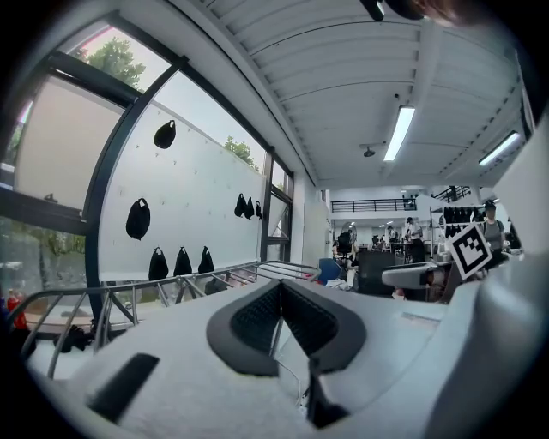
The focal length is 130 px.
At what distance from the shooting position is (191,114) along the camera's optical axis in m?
0.834

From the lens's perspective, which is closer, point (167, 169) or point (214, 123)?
point (167, 169)

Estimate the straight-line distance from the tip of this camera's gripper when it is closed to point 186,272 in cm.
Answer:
107.7

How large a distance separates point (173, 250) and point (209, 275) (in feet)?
1.525

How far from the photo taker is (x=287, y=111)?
1552 millimetres

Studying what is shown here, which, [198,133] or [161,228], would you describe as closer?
[161,228]

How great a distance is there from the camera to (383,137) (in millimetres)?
1657

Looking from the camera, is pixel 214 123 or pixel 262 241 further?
pixel 262 241

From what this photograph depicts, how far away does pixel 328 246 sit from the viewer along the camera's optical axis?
256.3 cm

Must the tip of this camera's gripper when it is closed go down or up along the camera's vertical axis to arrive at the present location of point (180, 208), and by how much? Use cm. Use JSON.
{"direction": "up", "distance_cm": 11.4}

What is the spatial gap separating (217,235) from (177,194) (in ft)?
1.691

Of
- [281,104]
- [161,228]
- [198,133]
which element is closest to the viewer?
[161,228]

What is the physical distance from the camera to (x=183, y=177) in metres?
0.853

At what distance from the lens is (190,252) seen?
90.0 centimetres

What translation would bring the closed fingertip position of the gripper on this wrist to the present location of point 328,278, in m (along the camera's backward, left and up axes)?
(-1.579, -0.713, -0.832)

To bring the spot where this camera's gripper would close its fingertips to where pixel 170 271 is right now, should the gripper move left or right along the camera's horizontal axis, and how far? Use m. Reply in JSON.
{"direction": "left", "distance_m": 0.796}

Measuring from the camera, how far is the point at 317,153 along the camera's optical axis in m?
2.437

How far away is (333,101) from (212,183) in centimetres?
180.3

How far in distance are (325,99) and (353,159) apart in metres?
1.568

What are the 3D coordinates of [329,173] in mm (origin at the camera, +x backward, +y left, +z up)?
(-3186, -1345, 1141)

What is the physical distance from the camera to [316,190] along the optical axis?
12.313ft

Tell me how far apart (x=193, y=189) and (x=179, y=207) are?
18.4 cm

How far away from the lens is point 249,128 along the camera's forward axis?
148.0 centimetres

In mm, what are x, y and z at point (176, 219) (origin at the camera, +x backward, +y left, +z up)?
(-814, 761, -17)

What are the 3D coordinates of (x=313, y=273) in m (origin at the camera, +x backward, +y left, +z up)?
(-0.711, -0.205, -0.337)

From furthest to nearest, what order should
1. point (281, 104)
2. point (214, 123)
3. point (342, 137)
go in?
1. point (342, 137)
2. point (281, 104)
3. point (214, 123)

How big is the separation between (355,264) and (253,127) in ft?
10.139
